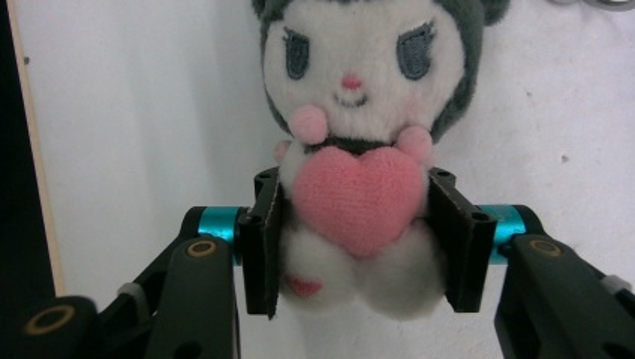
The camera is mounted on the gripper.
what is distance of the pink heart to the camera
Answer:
approximately 7.0 centimeters
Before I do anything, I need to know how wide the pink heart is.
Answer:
approximately 2.7 centimeters
